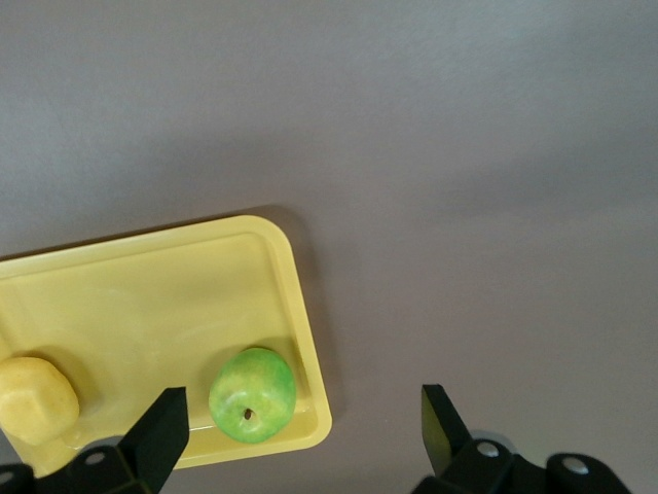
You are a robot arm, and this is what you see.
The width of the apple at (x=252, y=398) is 8.0 cm.
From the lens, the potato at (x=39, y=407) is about 37.9 cm away.
